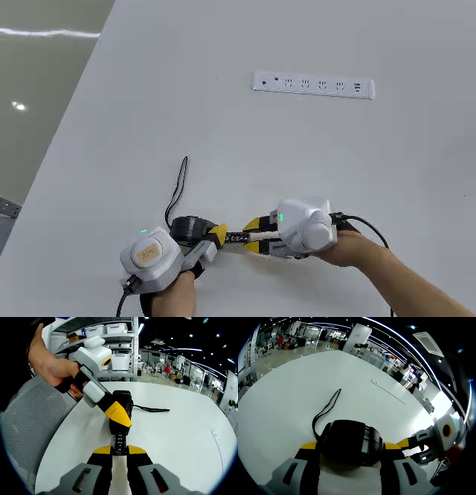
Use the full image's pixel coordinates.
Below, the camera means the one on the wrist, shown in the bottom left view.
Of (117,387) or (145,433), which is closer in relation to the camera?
(145,433)

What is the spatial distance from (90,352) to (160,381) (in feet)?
12.172

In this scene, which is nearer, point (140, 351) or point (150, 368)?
point (150, 368)

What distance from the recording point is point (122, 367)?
1042 mm

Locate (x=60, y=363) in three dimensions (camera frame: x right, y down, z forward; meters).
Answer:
(-0.119, -0.089, 0.102)

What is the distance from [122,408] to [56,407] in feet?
0.819

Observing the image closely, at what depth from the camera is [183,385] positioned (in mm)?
3174

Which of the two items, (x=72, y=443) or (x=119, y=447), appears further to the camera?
(x=72, y=443)

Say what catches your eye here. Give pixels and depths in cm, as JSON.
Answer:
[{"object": "tape measure", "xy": [122, 400], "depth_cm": 15.9}]

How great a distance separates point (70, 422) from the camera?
0.210 m

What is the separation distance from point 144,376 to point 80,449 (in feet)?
13.890

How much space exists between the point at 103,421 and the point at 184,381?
521.0 centimetres

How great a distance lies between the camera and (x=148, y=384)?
0.490m

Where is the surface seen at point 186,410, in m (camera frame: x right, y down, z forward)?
(0.291, 0.008, 0.254)

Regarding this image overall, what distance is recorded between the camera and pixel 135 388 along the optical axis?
41.3cm

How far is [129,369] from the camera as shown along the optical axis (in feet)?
3.595

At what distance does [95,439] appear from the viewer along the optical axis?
0.169 m

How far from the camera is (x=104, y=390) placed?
13.1 centimetres
